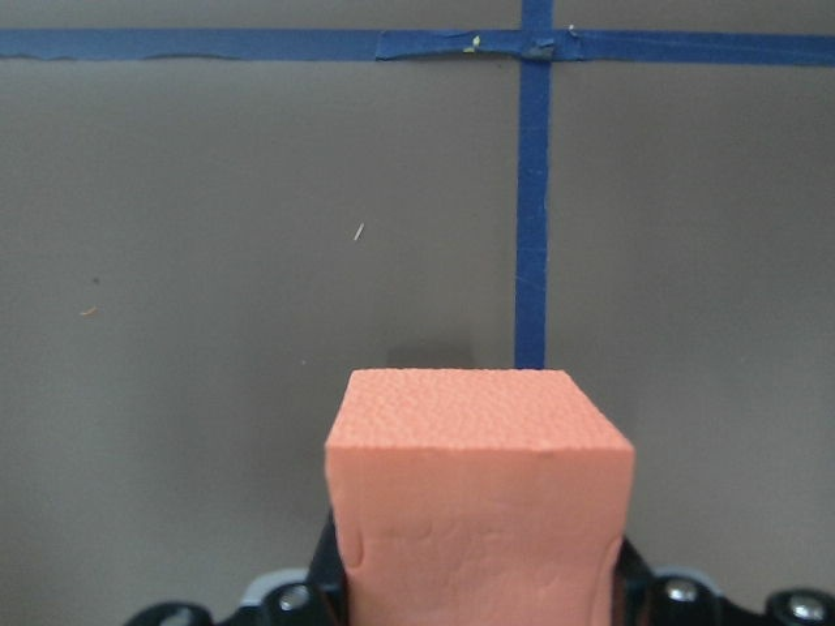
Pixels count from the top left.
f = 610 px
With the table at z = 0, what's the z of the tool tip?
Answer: 3.7 cm
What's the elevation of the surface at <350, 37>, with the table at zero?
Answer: 0.0 cm
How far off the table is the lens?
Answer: 19.4 cm
